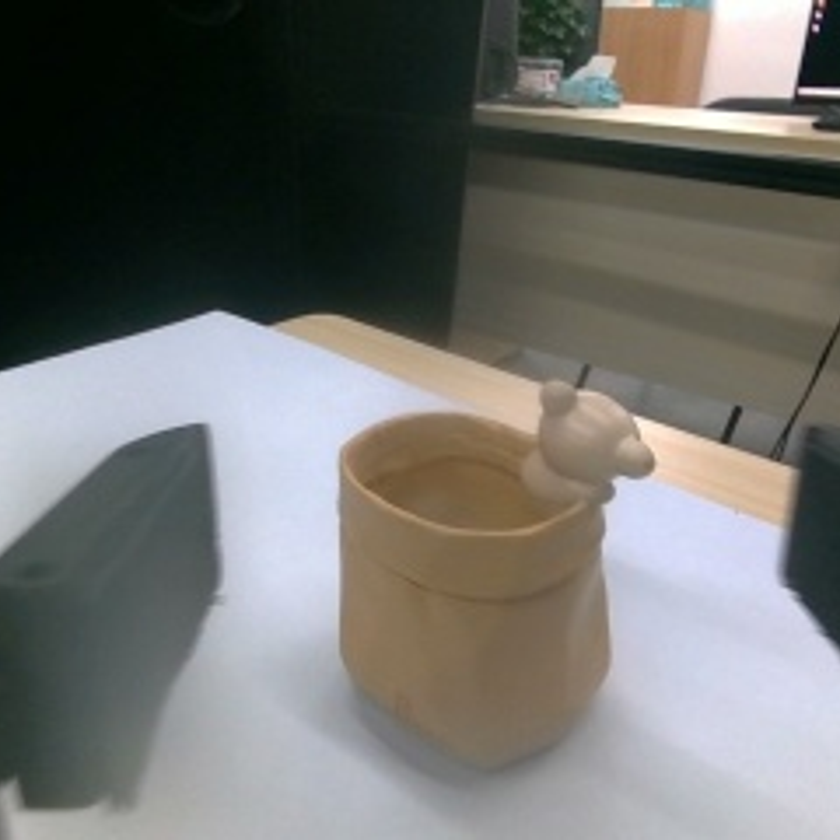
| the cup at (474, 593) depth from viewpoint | 19.0 cm |
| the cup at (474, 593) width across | 7.4 cm |
